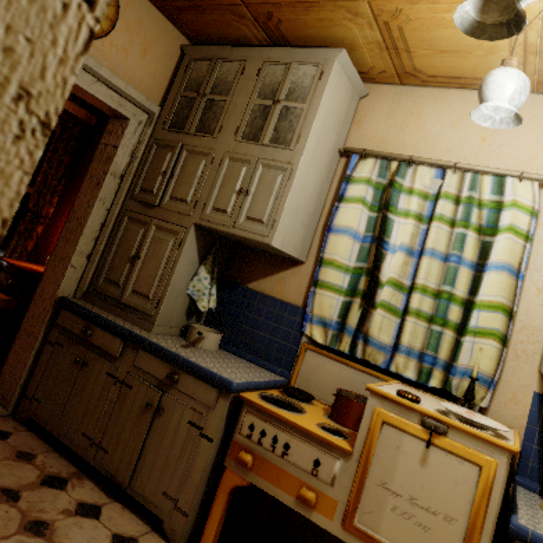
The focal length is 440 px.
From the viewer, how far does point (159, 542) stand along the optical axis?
93.3 inches

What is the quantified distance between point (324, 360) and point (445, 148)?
1.53 m

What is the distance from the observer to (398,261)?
2.62m

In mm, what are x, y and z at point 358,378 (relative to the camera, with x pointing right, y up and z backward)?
(512, -603, -2671)

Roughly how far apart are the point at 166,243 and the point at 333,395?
1.40 m

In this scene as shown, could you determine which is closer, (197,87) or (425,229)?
(425,229)

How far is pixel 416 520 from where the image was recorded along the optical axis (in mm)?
1882

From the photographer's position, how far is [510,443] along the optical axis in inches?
72.1

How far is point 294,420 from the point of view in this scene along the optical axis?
2.20 meters

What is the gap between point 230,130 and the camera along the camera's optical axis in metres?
2.89

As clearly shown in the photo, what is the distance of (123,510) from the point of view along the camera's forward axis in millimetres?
2521

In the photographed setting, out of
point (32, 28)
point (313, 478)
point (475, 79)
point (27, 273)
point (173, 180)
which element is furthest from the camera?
point (27, 273)

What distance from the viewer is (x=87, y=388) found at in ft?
9.24

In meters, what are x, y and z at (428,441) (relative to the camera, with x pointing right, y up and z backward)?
(0.64, -0.66, -1.86)

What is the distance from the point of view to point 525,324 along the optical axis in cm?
235

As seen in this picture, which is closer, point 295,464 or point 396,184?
point 295,464

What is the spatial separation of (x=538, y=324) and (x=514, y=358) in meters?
0.21

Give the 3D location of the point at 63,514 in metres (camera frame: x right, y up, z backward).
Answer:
(-0.98, -1.13, -2.33)

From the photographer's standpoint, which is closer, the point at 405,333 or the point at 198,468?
the point at 198,468

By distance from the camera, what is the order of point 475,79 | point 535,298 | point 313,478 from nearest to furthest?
point 313,478 → point 535,298 → point 475,79

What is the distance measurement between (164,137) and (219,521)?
93.9 inches

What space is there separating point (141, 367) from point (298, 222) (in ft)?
4.08

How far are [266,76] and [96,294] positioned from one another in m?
1.90
